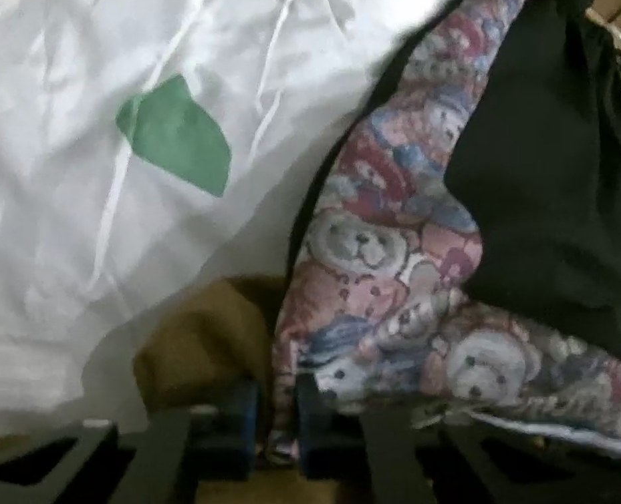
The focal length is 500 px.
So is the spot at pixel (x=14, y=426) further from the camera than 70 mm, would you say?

yes

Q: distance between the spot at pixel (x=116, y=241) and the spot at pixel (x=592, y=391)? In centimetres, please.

distance from the spot at pixel (x=116, y=241) to the spot at pixel (x=592, y=391) is roughly 22.9 cm

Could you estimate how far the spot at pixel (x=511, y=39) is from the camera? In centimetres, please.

The depth of the spot at pixel (x=511, y=39) is 36.5 cm.

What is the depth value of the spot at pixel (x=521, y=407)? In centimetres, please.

From the viewpoint of this photo, the spot at pixel (x=521, y=407) is 19.2 cm away.

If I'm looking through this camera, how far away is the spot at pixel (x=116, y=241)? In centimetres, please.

Along the camera's viewing axis, the spot at pixel (x=116, y=241) is 21.1 cm out.

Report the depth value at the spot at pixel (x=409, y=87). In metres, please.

The spot at pixel (x=409, y=87) appears at a camera distance of 0.279 m.

